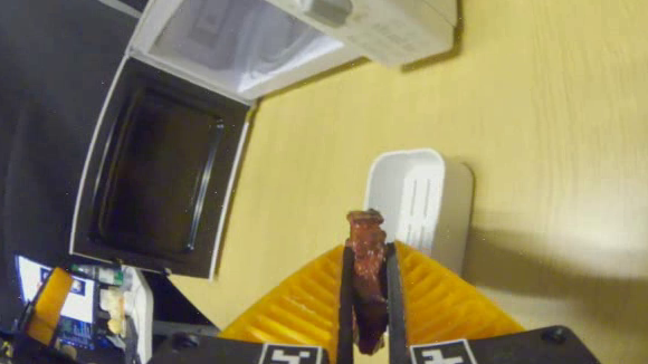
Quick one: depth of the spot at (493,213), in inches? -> 9.3
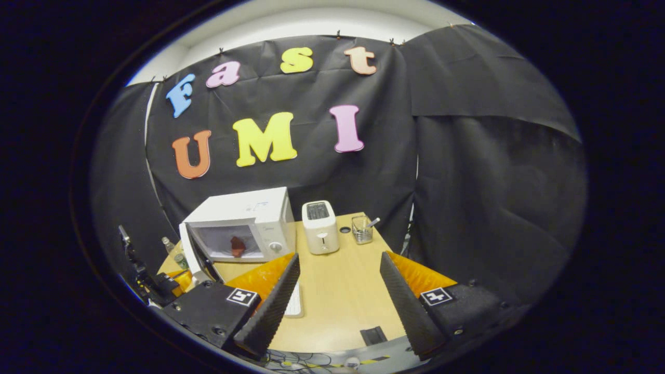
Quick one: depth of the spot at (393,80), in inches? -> 31.1
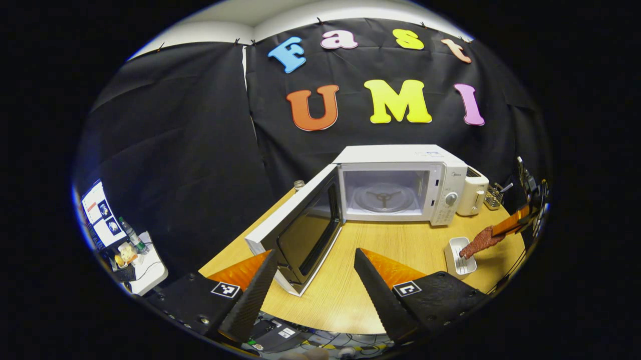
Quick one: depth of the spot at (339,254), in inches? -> 16.1
